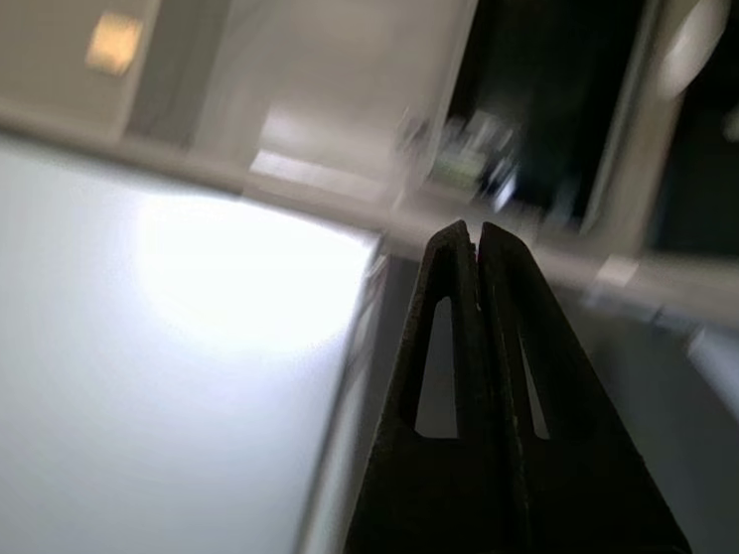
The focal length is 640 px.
Pixel column 113, row 371 — depth?
1) 0.744m
2) 1.994m
3) 1.218m
4) 0.454m
-> 1
Which one is more in the foreground, pixel column 713, row 345 or pixel column 624, row 173?
1) pixel column 624, row 173
2) pixel column 713, row 345
-> 2
Of pixel column 280, row 382 and pixel column 83, row 45, which sits deeper in the scene?
1) pixel column 83, row 45
2) pixel column 280, row 382
-> 1
